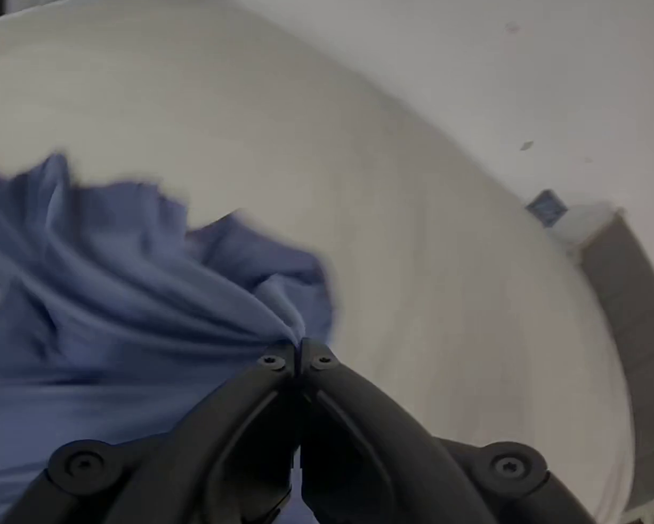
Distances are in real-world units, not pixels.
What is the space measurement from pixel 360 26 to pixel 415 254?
2.679ft

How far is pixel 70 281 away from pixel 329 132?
0.476 meters

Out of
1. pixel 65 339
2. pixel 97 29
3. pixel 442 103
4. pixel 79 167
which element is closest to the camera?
pixel 65 339

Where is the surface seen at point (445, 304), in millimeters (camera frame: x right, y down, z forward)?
(179, 68, 444)

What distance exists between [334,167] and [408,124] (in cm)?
49.5

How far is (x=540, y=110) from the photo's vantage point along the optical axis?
33.06 inches

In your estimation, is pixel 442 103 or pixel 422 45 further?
pixel 442 103

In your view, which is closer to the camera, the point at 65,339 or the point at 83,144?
the point at 65,339

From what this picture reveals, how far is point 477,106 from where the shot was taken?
89.8 centimetres

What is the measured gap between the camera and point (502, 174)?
1059 millimetres

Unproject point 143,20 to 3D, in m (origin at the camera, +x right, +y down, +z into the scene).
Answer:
(-0.385, -0.499, 0.416)

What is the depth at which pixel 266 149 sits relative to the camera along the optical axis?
15.70 inches

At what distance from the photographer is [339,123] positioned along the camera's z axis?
56.3cm

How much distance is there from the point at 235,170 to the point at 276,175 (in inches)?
2.29

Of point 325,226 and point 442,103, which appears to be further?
point 442,103

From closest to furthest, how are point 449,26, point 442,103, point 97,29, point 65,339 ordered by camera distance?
point 65,339
point 97,29
point 449,26
point 442,103

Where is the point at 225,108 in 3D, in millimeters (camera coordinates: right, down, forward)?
(-152, -228, 397)

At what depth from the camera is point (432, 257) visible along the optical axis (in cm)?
48.4

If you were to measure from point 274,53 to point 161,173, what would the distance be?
537 mm

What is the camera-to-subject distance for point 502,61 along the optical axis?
0.760 m

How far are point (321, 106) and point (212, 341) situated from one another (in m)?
0.523

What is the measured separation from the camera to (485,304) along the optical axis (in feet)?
1.672

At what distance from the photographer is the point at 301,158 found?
42.9 centimetres
